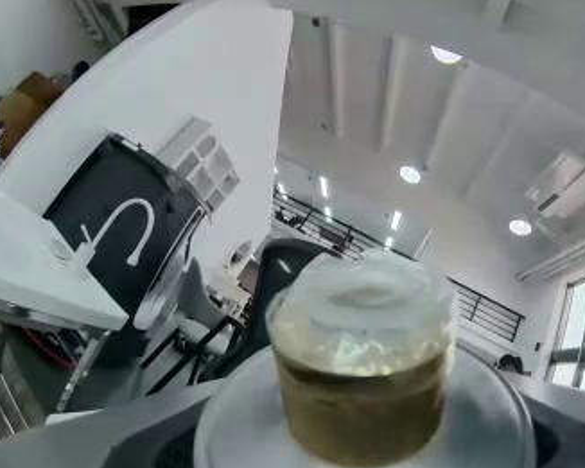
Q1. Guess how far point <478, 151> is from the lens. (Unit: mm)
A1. 4845 millimetres

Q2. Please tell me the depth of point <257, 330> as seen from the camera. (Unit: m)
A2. 0.921 metres

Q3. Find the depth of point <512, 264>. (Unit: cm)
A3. 524.6 centimetres

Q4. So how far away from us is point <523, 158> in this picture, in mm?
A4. 4079 millimetres

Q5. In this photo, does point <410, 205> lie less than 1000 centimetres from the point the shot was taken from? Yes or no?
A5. yes

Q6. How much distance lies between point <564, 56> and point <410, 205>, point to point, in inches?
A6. 239.0 inches

